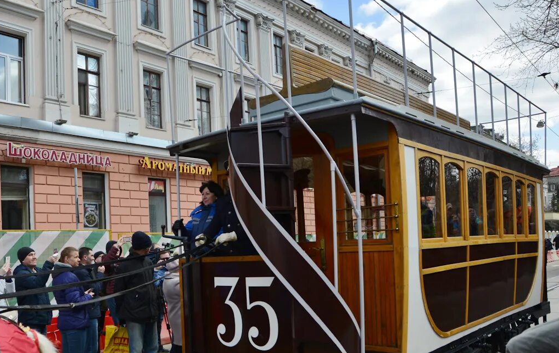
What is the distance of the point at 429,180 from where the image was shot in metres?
5.14

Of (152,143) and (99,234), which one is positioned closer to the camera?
(99,234)

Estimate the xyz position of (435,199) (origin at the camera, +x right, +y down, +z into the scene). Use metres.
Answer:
(1.34, 0.22, 5.18)

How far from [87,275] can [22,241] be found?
4.24 meters

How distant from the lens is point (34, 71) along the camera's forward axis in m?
13.9

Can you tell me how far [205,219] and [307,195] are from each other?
4.60 ft

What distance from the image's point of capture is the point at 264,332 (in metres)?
4.19

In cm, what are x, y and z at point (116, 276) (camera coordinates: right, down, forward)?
(-90, 55, 291)

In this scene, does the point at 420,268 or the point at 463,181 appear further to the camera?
the point at 463,181

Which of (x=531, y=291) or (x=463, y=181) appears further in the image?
(x=531, y=291)

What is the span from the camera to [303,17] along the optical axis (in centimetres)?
2404

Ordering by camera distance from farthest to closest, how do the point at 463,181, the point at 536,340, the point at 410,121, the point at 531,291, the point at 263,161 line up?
the point at 531,291, the point at 463,181, the point at 410,121, the point at 263,161, the point at 536,340

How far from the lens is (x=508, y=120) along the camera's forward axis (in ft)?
26.7

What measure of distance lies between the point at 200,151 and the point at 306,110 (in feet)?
4.42

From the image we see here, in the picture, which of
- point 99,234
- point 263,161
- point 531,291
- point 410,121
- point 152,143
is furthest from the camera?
point 152,143

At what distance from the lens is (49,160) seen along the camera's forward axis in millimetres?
13454

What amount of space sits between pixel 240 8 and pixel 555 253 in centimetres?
2595

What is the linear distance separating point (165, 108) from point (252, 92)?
185 inches

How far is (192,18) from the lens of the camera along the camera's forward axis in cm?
1880

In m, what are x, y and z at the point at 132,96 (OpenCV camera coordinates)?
(-4.39, -2.37, 16.24)

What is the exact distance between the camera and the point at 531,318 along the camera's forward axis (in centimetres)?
809

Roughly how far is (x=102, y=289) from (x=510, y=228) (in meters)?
5.10

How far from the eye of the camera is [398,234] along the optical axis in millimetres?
4524
